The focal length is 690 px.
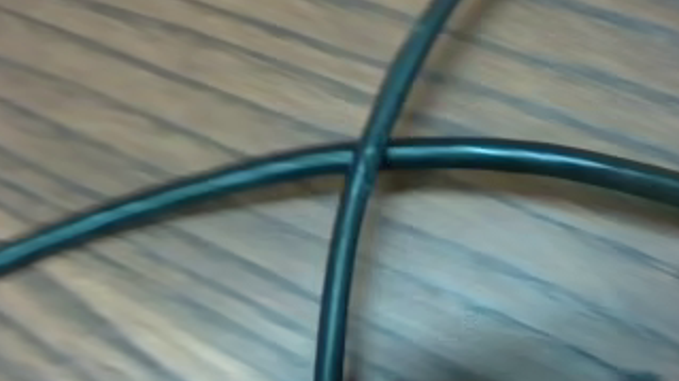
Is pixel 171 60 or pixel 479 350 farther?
pixel 171 60

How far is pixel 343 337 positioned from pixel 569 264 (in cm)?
3.7

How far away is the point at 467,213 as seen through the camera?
0.113 m

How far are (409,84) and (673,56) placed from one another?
0.045m

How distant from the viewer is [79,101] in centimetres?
12.8

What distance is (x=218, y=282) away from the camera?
0.374 feet

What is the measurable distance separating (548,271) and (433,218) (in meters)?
0.020

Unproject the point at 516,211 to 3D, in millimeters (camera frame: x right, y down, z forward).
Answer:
(29, 3, 112)

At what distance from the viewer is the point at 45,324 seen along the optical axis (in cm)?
11.5

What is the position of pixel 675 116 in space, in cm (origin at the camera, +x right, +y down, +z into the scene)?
(5.6, -1.2, 11.4)

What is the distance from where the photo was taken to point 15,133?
128 millimetres

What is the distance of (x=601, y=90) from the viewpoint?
4.62 inches

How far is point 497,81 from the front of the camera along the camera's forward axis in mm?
120

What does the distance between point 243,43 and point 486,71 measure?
0.145 ft

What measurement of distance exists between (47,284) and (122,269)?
13mm

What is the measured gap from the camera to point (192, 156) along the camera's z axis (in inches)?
4.81

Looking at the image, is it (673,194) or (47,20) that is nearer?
(673,194)

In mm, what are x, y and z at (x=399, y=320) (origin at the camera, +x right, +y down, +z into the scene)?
(9, 20, 108)

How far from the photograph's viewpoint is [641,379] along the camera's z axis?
0.332ft
